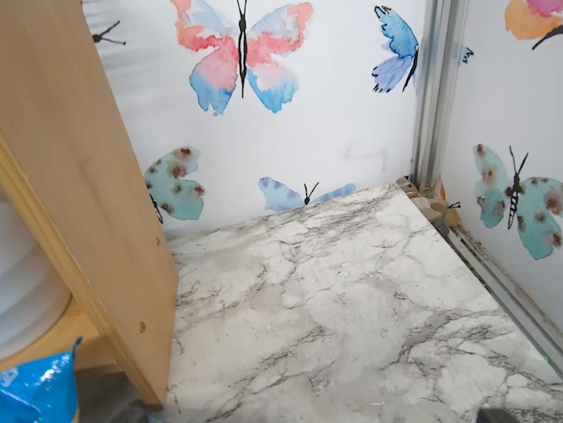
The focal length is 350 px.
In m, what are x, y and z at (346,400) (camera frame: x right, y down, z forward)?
(0.055, 0.145, 0.279)

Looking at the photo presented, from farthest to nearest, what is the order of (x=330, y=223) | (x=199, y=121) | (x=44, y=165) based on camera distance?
(x=330, y=223) > (x=199, y=121) > (x=44, y=165)

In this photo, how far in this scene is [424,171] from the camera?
1.630 ft

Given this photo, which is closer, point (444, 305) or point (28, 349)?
point (28, 349)

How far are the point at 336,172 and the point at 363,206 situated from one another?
0.189ft

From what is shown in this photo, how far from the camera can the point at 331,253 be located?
16.04 inches

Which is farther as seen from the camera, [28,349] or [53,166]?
[28,349]

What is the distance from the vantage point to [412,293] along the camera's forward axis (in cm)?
35.1

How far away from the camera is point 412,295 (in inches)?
13.70

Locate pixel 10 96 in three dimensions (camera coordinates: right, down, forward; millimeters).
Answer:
(-121, -47, 169)

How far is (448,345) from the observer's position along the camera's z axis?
302 millimetres

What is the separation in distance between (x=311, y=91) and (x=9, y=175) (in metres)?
0.324

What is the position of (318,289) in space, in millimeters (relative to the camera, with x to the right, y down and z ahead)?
(42, 78, 370)

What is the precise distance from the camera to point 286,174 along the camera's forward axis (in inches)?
18.32

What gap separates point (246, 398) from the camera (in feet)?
0.957

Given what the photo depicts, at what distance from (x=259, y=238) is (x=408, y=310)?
0.197 metres

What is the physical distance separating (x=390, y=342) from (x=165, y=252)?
238mm

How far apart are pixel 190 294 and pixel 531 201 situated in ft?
1.229

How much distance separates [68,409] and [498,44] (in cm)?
46.6

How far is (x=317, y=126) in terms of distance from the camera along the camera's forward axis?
0.446 metres

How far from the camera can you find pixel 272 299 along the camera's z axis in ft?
1.208

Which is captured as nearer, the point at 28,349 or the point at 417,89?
the point at 28,349

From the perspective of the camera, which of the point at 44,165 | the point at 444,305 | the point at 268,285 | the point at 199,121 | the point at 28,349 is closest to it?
the point at 44,165
